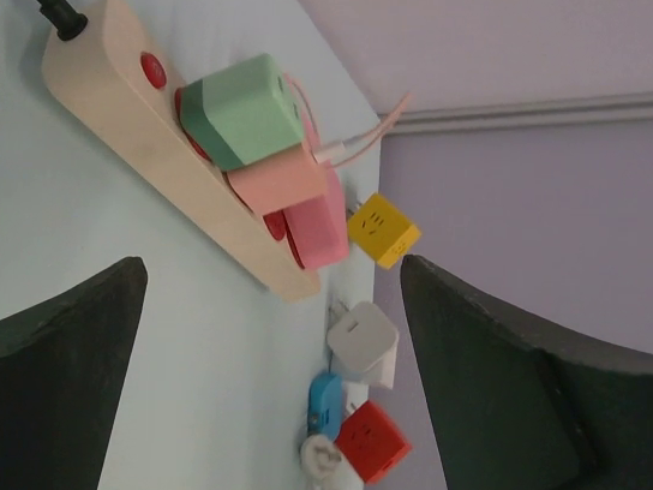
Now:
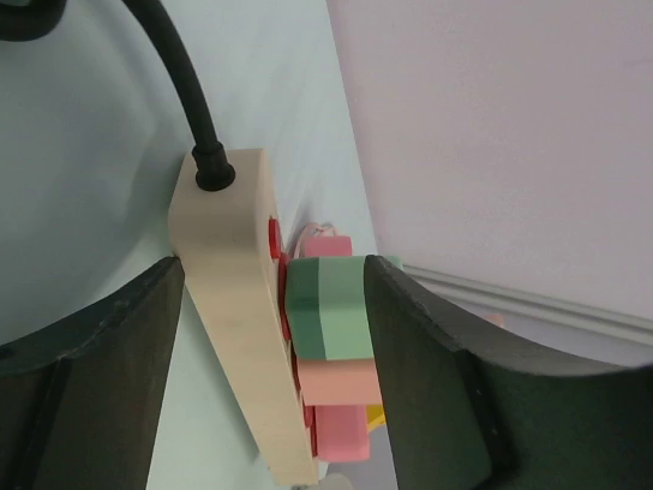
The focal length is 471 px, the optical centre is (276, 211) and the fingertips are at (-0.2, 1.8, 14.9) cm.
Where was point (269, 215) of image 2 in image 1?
[141, 51]
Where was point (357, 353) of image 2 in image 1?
[268, 150]
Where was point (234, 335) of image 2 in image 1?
[155, 163]
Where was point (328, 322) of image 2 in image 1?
[222, 127]
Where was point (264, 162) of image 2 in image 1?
[117, 3]
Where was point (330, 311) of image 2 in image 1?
[218, 116]
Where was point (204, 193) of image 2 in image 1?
[66, 43]
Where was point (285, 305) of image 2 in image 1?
[183, 126]
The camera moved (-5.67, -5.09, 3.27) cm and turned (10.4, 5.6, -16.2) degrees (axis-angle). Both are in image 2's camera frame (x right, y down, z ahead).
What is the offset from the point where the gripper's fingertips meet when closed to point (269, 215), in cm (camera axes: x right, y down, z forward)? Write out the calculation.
In image 1: (141, 51)
Lens distortion: small
Without the rotation = (141, 51) rotated by (-10.4, -5.6, 16.2) degrees = (136, 101)
Parallax in x = 136 - 269 = -133 px
Pixels from centre = 136 - 276 = -140 px
Depth = (focal length × move right - pixels from centre × move ahead) / parallax = (471 × (-5.67) - (-140) × 3.27) / (-133) = (-2670.57 - (-457.8)) / (-133) = -2212.77 / (-133) = 16.6 cm
Right of the camera = (x - centre x) × depth / focal length = (269 - 276) × 16.6 / 471 = -0.2 cm
Down from the camera = (y - centre y) × depth / focal length = (215 - 211) × 16.6 / 471 = 0.1 cm
Offset = (right, down, depth) - fingertips = (-0.2, 0.1, 16.6) - (-0.2, 1.8, 14.9) = (0.0, -1.7, 1.7) cm
If I closed now, would that point be between the fingertips? no
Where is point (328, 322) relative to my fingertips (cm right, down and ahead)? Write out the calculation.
In image 1: (222, 127)
Lens distortion: small
Without the rotation = (222, 127) rotated by (-10.4, -5.6, 16.2) degrees = (190, 194)
Parallax in x = 190 - 328 = -138 px
Pixels from centre = 190 - 276 = -86 px
Depth = (focal length × move right - pixels from centre × move ahead) / parallax = (471 × (-5.67) - (-86) × 3.27) / (-138) = (-2670.57 - (-281.22)) / (-138) = -2389.35 / (-138) = 17.3 cm
Right of the camera = (x - centre x) × depth / focal length = (328 - 276) × 17.3 / 471 = 1.9 cm
Down from the camera = (y - centre y) × depth / focal length = (322 - 211) × 17.3 / 471 = 4.1 cm
Offset = (right, down, depth) - fingertips = (1.9, 4.1, 17.3) - (-0.2, 1.8, 14.9) = (2.1, 2.3, 2.4) cm
If I closed now, would that point be between the fingertips? no
